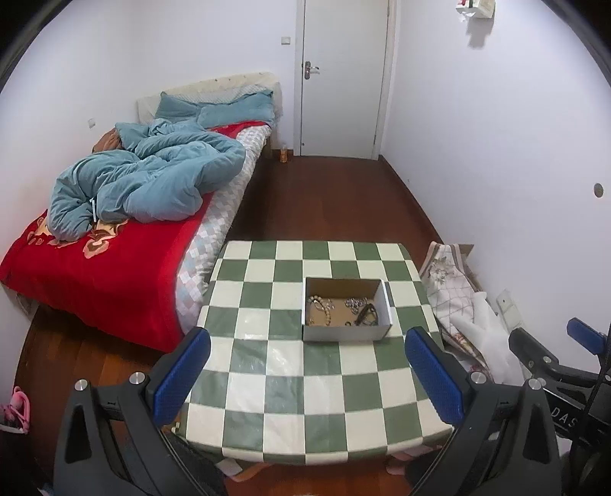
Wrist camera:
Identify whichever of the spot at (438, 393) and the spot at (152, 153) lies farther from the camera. the spot at (152, 153)
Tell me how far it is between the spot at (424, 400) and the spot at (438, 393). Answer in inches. 16.8 inches
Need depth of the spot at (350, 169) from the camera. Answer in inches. 86.2 inches
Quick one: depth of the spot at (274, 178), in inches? 77.4 inches
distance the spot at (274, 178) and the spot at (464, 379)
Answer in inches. 81.6 inches
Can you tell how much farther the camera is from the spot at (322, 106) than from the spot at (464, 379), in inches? 74.8 inches
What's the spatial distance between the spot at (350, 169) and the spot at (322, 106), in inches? 28.3 inches
